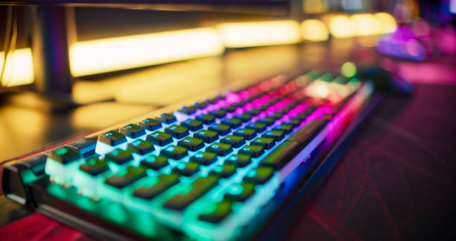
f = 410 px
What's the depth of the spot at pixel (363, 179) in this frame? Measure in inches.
13.7 inches
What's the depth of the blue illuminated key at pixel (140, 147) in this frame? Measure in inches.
12.0 inches
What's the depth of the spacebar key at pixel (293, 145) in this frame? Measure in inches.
13.1 inches
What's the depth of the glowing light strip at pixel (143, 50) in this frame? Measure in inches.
27.0 inches
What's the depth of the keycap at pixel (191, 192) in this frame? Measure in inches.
10.3 inches
